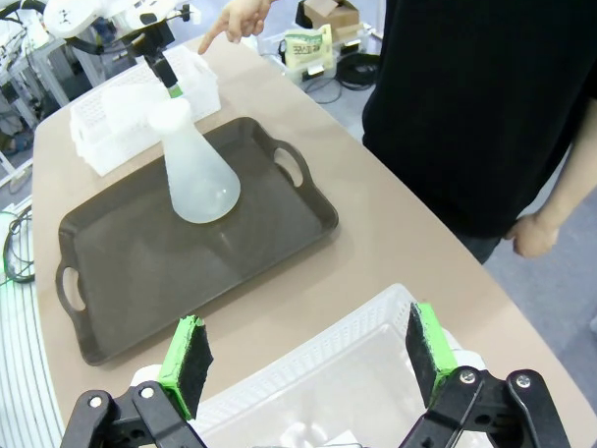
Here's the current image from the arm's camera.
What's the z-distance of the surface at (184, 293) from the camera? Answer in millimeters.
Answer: The camera is 443 mm from the surface at (184, 293).
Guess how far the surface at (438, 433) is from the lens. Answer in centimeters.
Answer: Maybe 6.5 cm.
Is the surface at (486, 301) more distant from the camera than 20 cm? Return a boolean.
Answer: true
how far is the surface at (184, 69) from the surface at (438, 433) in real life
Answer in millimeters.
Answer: Just about 824 mm.
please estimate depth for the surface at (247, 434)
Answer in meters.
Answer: It's 0.342 m away.
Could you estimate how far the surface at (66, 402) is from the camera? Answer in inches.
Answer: Depth: 14.5 in.
